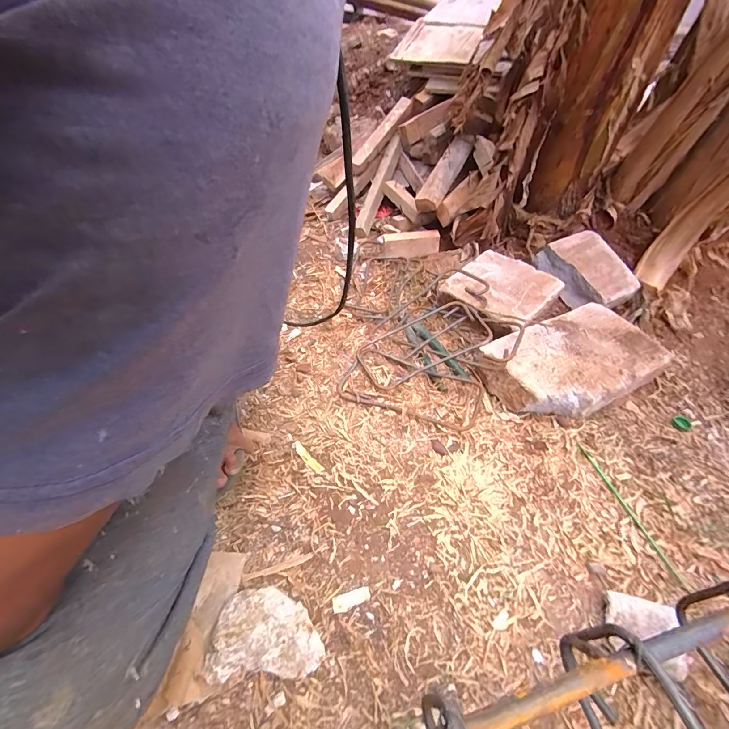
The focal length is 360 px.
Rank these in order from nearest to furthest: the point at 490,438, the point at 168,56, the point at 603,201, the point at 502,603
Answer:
1. the point at 168,56
2. the point at 502,603
3. the point at 490,438
4. the point at 603,201

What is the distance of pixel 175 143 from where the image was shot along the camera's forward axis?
82mm

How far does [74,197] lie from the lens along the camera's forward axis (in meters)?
0.079

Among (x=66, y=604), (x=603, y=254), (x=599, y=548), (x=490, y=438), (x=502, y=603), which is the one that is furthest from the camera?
(x=603, y=254)

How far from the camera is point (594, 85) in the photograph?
2.354 feet

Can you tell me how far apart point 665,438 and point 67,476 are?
2.775 ft

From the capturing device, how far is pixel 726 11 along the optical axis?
855 mm

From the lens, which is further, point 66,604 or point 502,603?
point 502,603

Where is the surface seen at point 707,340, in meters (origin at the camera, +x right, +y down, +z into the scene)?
(0.807, -0.056, 0.849)

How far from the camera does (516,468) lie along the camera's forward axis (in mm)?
591

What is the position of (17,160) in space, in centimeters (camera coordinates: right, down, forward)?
(-7.1, -4.2, 7.4)

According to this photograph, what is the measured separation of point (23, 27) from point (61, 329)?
62 mm

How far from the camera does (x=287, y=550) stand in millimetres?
453

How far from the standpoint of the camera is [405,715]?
36.1 centimetres

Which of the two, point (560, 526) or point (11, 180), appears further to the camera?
point (560, 526)

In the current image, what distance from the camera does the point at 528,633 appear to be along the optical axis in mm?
428

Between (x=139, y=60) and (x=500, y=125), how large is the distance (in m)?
1.217

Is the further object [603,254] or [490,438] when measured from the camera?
[603,254]

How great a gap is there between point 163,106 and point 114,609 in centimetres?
25.3

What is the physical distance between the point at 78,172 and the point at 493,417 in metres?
0.671

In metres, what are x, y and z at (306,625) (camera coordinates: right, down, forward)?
(-0.060, 0.269, 0.371)

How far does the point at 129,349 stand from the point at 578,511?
63.5 cm

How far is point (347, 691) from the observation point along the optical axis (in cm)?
36.5
